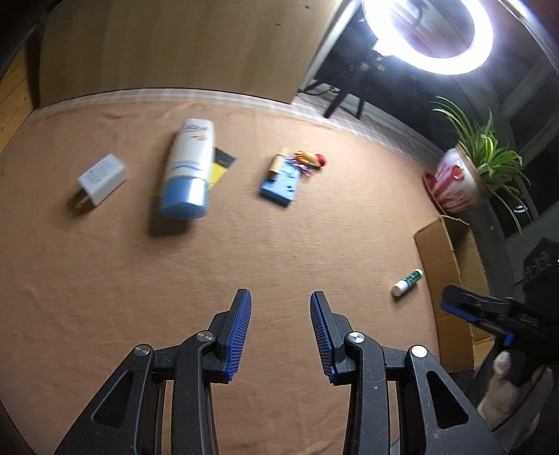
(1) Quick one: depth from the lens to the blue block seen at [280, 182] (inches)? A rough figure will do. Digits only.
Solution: 10
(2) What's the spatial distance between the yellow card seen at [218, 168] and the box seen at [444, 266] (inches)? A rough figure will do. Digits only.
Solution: 14
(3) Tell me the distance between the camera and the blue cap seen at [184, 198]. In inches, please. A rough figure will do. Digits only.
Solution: 7
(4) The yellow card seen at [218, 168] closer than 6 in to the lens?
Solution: No
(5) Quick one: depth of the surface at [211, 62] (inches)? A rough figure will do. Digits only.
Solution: 10
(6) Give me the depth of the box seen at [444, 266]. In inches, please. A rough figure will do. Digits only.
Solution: 10
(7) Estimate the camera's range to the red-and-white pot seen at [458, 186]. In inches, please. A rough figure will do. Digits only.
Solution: 14
